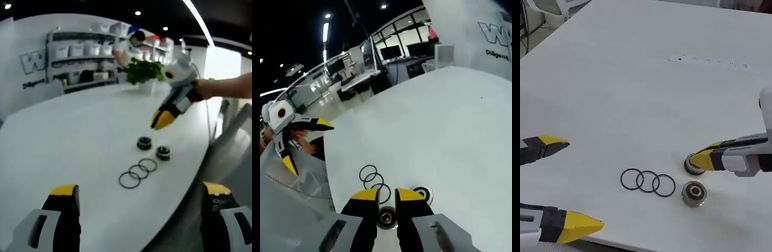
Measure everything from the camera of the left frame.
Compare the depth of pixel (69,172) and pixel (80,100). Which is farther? pixel (80,100)
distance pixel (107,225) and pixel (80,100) around 785 mm
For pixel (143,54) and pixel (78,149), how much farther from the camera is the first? around 2859 mm
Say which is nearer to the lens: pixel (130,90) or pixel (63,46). pixel (130,90)
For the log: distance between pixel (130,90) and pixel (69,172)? around 935 mm
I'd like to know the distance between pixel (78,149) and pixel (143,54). around 3719 mm
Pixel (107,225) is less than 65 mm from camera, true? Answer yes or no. no
